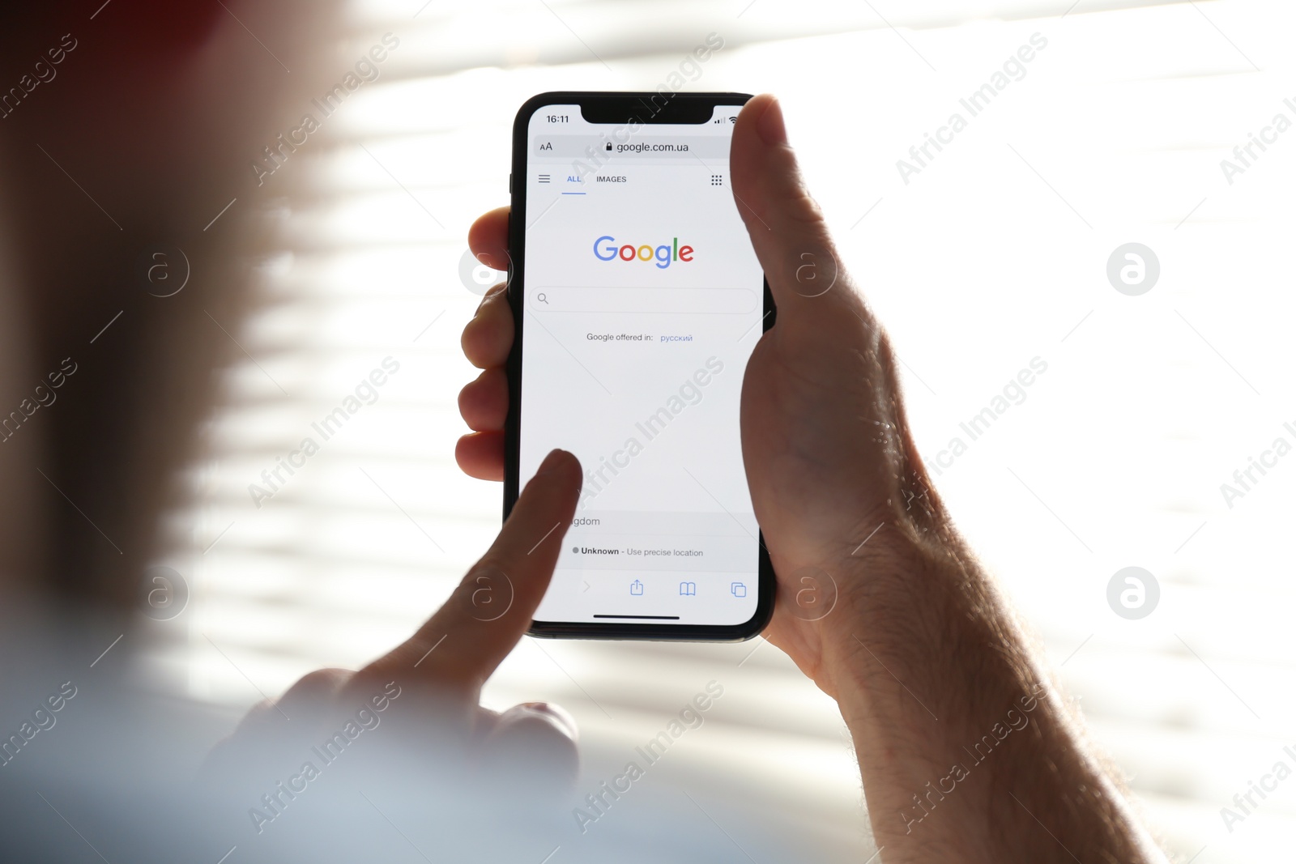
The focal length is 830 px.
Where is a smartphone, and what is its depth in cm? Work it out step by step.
Position in the image: (637, 360)
Edges: (613, 96), (660, 636)
Apparent size = √((660 − 613)² + (636 − 96)²) = 542 px
Real size ≈ 14.3 cm
Depth = focal length × real size ÷ apparent size = 830 × 14.3 ÷ 542 = 21.9 cm
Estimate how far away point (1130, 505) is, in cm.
23.1
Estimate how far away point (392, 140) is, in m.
0.295
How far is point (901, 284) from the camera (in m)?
0.245
